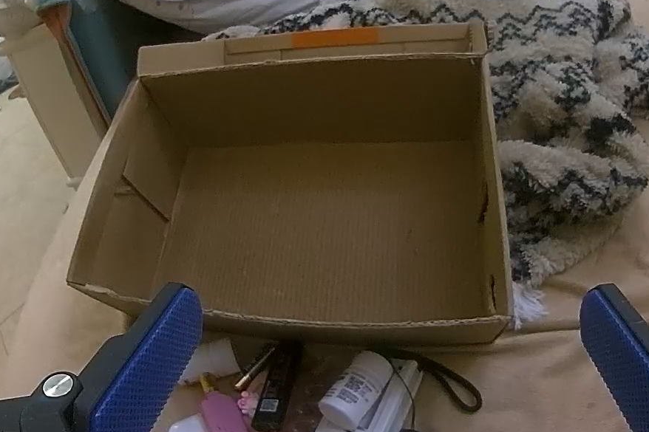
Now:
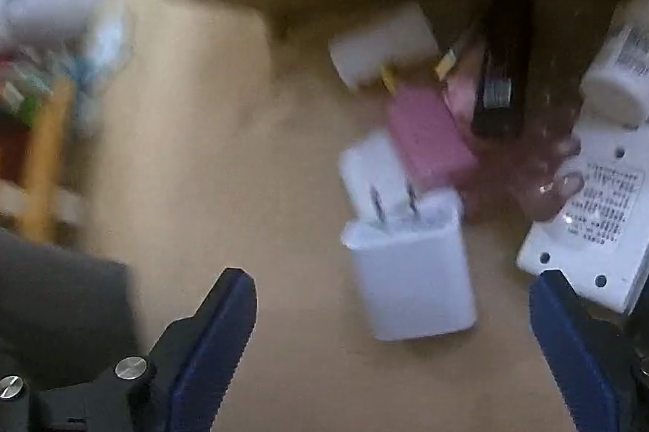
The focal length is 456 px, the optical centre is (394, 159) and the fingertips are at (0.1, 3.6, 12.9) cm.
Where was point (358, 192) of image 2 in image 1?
out of view
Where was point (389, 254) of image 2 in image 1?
out of view
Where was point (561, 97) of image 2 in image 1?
[307, 411]
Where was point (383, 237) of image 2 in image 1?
out of view
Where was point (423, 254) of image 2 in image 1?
out of view
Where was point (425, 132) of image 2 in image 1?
[224, 421]
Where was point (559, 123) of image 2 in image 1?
[304, 426]
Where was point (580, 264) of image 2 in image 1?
out of view
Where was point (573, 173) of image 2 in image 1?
out of view
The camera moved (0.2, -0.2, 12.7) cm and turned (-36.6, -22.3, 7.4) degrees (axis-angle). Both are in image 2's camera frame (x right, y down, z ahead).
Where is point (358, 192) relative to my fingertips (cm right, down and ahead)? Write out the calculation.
Match in image 1: out of view, so can't triangulate
Depth by eye ≈ 19.7 cm
Right of the camera = (x - centre x) × depth / focal length = (358 - 394) × 19.7 / 456 = -1.6 cm
Down from the camera = (y - centre y) × depth / focal length = (192 - 159) × 19.7 / 456 = 1.4 cm
Offset = (right, down, depth) - fingertips = (-1.6, 1.4, 19.7) - (0.1, 3.6, 12.9) = (-1.7, -2.2, 6.8) cm
Between the fingers? no
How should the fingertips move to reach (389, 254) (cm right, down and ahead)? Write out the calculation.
Match in image 1: out of view, so can't triangulate
Depth by eye ≈ 17.1 cm
Right of the camera = (x - centre x) × depth / focal length = (389 - 394) × 17.1 / 456 = -0.2 cm
Down from the camera = (y - centre y) × depth / focal length = (254 - 159) × 17.1 / 456 = 3.6 cm
Offset = (right, down, depth) - fingertips = (-0.2, 3.6, 17.1) - (0.1, 3.6, 12.9) = (-0.3, 0.0, 4.2) cm
Between the fingers? no
